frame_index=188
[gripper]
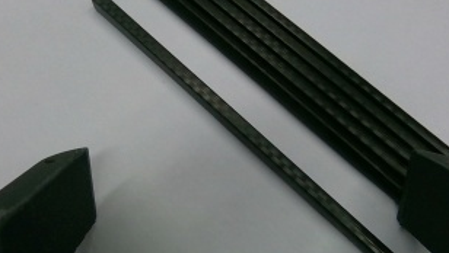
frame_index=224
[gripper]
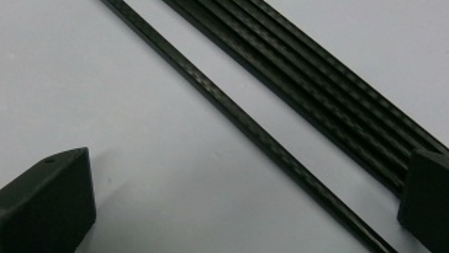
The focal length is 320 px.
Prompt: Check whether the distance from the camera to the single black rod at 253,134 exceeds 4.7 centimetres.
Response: yes

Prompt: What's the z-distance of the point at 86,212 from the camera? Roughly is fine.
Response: 8 centimetres

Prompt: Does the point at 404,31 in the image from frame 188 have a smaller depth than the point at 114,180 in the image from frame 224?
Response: no

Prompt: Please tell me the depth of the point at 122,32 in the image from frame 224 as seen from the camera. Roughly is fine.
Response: 13 centimetres

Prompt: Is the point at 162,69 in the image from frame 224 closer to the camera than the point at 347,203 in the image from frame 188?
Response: no

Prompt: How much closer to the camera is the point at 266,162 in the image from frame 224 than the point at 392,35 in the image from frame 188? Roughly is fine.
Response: 3 centimetres

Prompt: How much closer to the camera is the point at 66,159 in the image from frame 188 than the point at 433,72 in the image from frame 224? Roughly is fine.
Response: 5 centimetres

